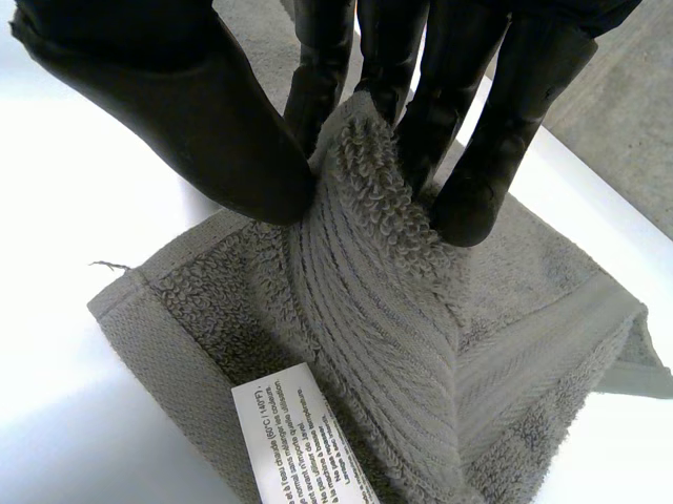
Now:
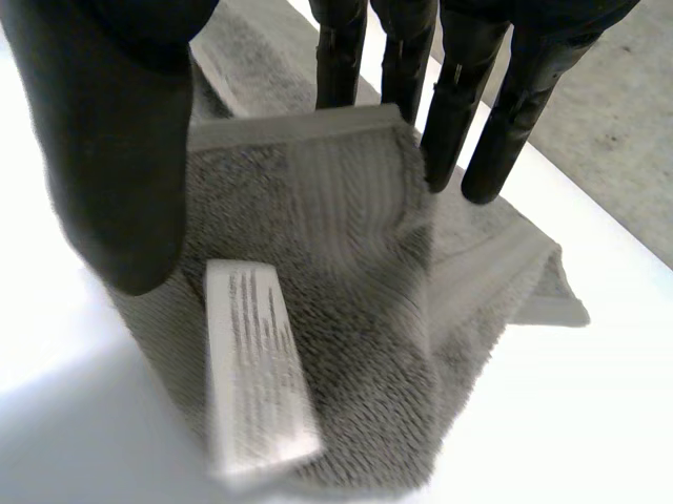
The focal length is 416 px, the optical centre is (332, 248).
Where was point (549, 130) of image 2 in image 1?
[631, 172]
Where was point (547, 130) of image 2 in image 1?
[628, 171]
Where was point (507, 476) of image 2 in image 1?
out of view
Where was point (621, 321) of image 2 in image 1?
out of view
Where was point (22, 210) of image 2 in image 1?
[119, 243]
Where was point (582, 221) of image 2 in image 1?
[667, 272]
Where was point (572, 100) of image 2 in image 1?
[660, 141]
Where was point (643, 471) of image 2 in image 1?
out of view
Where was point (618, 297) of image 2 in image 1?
out of view
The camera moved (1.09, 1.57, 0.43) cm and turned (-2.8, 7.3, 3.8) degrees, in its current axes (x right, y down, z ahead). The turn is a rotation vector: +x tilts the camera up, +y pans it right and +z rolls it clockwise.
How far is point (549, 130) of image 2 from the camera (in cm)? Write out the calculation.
Match in image 1: (631, 172)
Lens distortion: small
With the camera's turn undone = (631, 172) rotated by (2.8, -7.3, -3.8) degrees = (554, 141)
Shift in y = 141 - 130 = 11 px
Pixels from centre = 141 - 248 = -107 px
Depth = (focal length * move down - pixels from centre * move ahead) / shift = (416 * 1.57 - (-107) * 0.43) / 11 = (653.12 - (-46.01)) / 11 = 699.13 / 11 = 63.6 cm
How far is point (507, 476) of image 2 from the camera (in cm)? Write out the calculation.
Match in image 1: out of view, so can't triangulate
Estimated depth: about 27.1 cm
